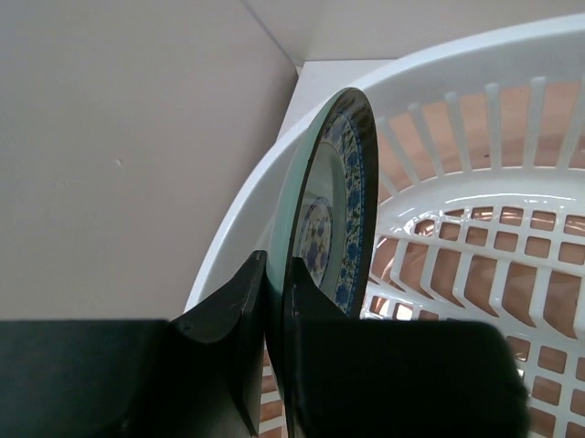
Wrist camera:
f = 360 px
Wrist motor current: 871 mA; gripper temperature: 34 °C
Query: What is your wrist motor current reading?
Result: 871 mA
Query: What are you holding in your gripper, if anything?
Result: A plate.
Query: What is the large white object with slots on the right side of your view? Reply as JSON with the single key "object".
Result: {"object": "plastic basket or dish rack"}
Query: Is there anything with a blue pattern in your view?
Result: Yes, there is.
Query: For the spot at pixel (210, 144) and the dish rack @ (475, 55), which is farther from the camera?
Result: the spot at pixel (210, 144)
